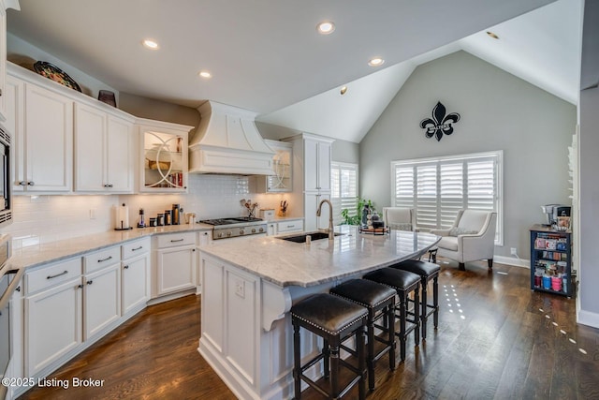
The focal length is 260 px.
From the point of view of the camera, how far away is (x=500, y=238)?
4.82 m

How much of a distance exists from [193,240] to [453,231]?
463 cm

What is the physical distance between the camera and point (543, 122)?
434cm

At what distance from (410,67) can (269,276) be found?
19.4ft

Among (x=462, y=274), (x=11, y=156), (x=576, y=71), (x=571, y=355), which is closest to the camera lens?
(x=11, y=156)

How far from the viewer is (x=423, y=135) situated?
5.72 m

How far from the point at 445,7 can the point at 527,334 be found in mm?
2962

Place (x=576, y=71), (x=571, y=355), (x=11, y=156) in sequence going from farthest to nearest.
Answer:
1. (x=576, y=71)
2. (x=571, y=355)
3. (x=11, y=156)

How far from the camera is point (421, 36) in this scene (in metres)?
2.21

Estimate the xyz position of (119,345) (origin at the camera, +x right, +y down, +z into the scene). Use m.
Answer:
(-1.63, 1.31, 2.33)

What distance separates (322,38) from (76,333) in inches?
127

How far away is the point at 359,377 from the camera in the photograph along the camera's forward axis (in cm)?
159

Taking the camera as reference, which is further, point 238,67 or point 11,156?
point 238,67

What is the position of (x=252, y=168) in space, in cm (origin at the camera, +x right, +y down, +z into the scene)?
(-74, -50, 405)

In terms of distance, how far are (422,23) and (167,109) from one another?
133 inches

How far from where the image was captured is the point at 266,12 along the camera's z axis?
6.23 ft

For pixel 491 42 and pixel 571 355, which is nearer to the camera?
pixel 571 355

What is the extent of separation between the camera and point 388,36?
2.21 metres

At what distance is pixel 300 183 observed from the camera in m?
4.80

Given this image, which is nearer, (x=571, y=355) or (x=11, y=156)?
(x=11, y=156)

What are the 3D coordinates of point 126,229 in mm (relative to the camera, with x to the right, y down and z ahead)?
(-2153, 373, 3213)

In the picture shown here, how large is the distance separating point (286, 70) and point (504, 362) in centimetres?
334

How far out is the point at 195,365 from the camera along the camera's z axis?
206cm
